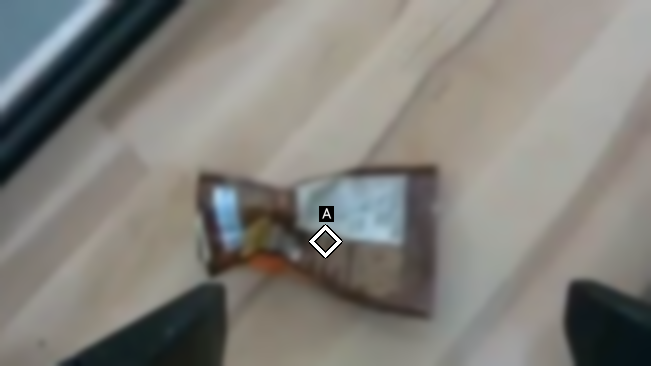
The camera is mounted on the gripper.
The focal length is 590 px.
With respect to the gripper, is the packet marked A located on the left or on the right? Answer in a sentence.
In the photo, the packet marked A is found to the left of the gripper.
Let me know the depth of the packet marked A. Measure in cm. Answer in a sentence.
The packet marked A appears at a camera distance of 28.3 cm.
